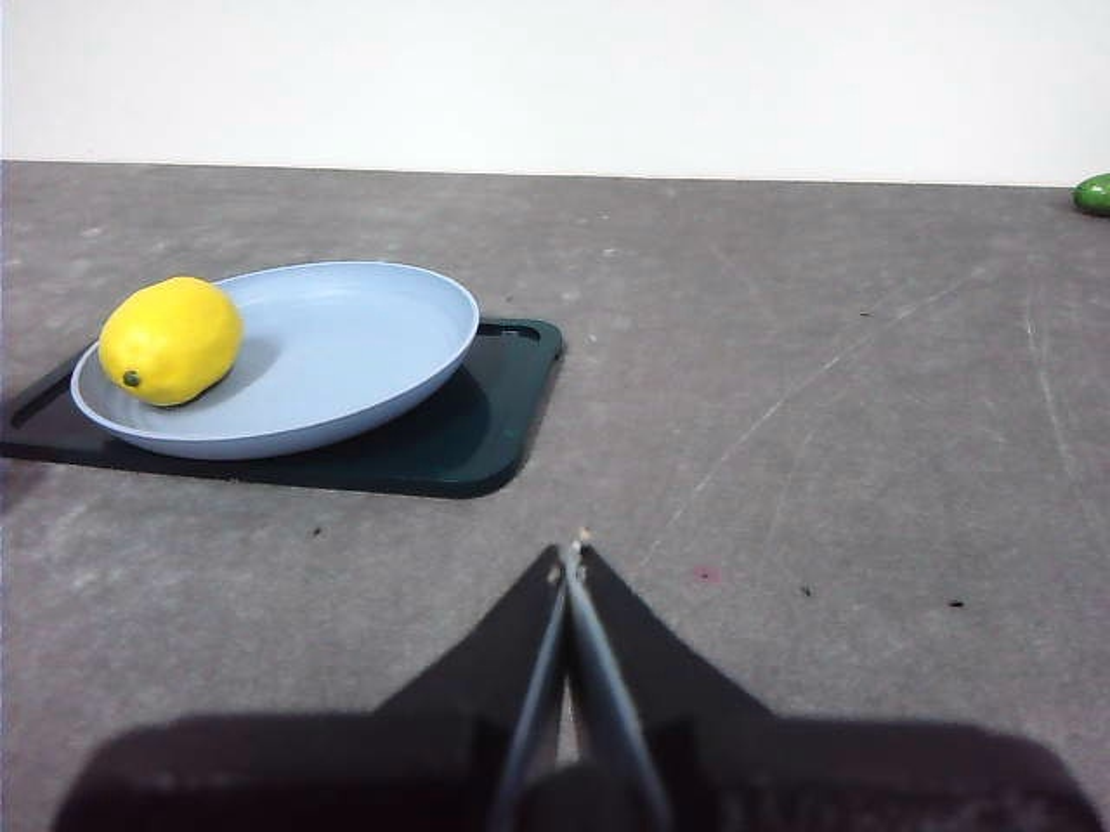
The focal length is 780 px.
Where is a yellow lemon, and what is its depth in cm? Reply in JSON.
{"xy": [170, 338], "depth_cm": 36.7}
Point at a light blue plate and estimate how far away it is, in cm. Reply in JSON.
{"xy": [358, 345], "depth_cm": 43.7}
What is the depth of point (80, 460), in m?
0.366
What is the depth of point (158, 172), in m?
0.784
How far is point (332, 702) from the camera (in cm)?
25.3
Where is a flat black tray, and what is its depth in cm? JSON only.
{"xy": [479, 418], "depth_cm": 38.2}
